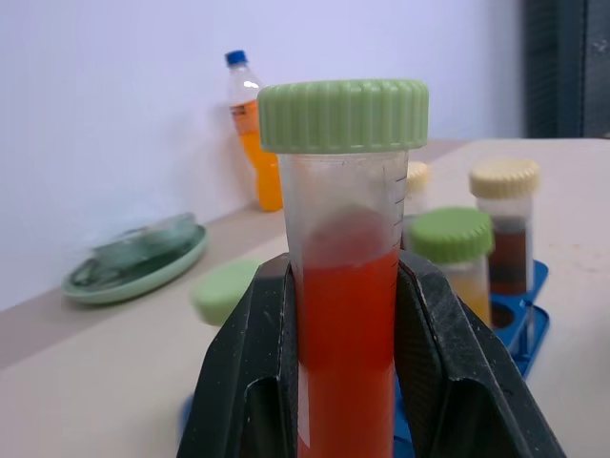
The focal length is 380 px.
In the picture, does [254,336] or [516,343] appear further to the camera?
[516,343]

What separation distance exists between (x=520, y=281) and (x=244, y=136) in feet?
1.493

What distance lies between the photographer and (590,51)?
94.6 centimetres

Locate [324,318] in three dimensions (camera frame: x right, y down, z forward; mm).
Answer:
(4, 18, 78)

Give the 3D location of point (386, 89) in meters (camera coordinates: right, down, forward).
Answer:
(0.014, -0.023, 0.062)

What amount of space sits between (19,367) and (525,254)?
44.9 cm

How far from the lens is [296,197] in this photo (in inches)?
2.86

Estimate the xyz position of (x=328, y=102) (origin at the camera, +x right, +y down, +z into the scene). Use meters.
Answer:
(0.004, -0.021, 0.062)

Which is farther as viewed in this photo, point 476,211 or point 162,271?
point 162,271

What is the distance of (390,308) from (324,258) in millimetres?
19

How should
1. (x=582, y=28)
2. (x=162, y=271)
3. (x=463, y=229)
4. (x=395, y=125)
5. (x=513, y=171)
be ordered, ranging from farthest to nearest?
(x=582, y=28) > (x=162, y=271) > (x=513, y=171) > (x=463, y=229) > (x=395, y=125)

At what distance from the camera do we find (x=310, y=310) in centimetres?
7.9

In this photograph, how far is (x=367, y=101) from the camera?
6.1 cm

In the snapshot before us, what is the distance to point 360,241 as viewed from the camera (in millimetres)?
71

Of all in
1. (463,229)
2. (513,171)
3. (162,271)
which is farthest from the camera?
(162,271)

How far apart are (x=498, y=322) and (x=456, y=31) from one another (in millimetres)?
907

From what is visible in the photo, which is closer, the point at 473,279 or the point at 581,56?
the point at 473,279

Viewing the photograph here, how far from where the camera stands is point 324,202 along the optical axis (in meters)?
0.070

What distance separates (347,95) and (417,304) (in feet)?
0.131

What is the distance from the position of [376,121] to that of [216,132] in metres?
0.609

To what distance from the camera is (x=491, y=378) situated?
57mm

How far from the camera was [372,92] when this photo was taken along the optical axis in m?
0.061

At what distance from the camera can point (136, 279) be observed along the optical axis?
1.470 ft
